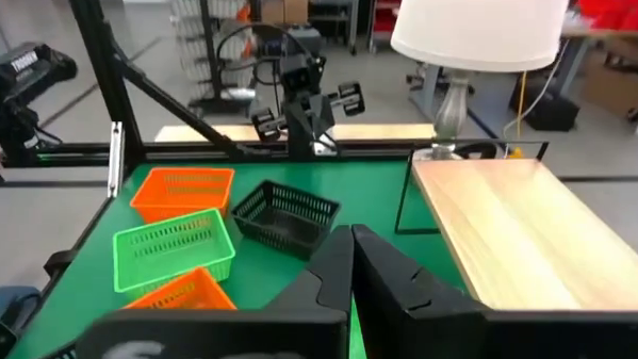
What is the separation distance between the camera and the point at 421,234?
591 mm

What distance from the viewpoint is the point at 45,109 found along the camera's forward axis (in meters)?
3.03

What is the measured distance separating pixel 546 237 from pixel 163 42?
4.74 m

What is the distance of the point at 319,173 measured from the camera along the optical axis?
737mm

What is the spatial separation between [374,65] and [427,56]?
3.74 m

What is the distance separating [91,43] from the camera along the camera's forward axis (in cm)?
59.2

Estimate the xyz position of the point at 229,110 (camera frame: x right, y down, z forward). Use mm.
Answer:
(-718, -555, 2776)

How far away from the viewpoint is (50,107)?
307.3 centimetres

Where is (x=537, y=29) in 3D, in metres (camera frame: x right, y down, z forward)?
(0.294, -0.202, 0.465)

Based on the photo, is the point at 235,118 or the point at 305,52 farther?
the point at 235,118

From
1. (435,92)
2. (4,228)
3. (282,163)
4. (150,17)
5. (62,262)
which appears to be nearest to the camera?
(62,262)

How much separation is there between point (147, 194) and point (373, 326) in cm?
59.9

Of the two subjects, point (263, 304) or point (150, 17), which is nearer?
point (263, 304)

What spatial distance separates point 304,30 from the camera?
579 millimetres

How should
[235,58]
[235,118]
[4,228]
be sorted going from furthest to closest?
[235,58], [235,118], [4,228]

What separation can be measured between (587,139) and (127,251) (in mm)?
3205

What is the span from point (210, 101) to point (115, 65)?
236.8 centimetres

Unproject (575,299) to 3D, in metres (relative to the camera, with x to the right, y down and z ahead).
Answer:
(0.234, 0.110, 0.314)

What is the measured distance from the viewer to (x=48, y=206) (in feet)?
6.34

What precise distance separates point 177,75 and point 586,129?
3.61 meters

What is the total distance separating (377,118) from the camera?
2.89 meters

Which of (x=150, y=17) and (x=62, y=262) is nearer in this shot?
(x=62, y=262)

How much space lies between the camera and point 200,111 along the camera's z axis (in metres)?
2.73
